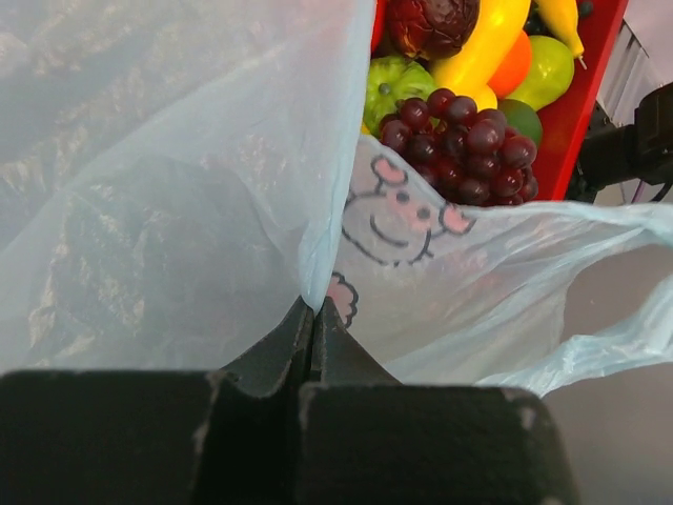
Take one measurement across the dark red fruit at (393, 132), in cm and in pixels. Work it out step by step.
Real span ≈ 1.8 cm
Endpoints: (384, 128), (408, 141)
Span in the image = √((408 - 384)² + (141 - 128)²) = 27 px
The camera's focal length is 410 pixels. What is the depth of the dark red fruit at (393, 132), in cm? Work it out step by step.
Distance = focal length · real span / span in the image = 410 · 1.8 / 27 = 27.3 cm
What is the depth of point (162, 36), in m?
0.249
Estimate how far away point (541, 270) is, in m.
0.207
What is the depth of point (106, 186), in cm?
24.4
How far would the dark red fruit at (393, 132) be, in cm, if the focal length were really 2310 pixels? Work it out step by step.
Distance = focal length · real span / span in the image = 2310 · 1.8 / 27 = 154.0 cm
